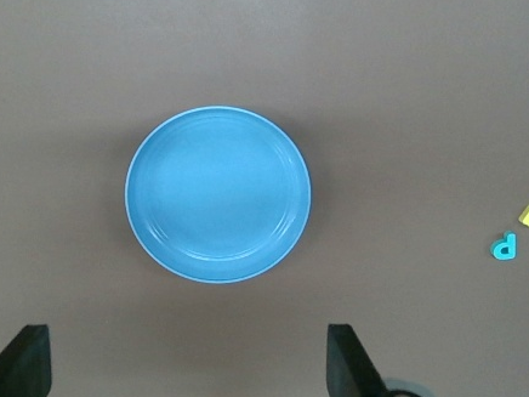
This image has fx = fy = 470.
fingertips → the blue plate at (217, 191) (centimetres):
35
